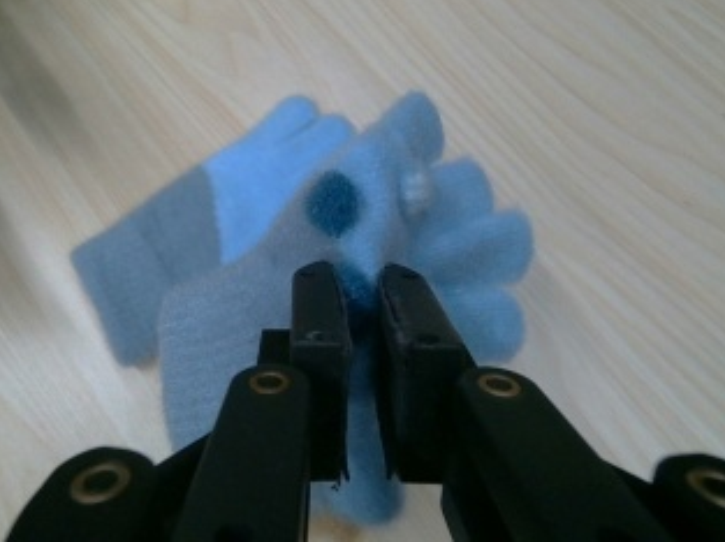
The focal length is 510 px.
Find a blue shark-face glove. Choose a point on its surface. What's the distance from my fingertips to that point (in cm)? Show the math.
Where the fingertips would meet: pixel (342, 293), depth ≈ 11.2 cm
Blue shark-face glove: pixel (207, 218), depth ≈ 20.5 cm
Forward = object depth − fingertip depth = 20.5 − 11.2 = 9.3 cm
Right of the fingertips ≈ -4.8 cm
Down from the fingertips ≈ -2.5 cm
Total distance = √(forward² + right² + down²) = √(9.3² + (-4.8)² + (-2.5)²) = 10.8 cm
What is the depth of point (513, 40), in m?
0.24
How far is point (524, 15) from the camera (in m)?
0.24
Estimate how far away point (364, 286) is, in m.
0.09
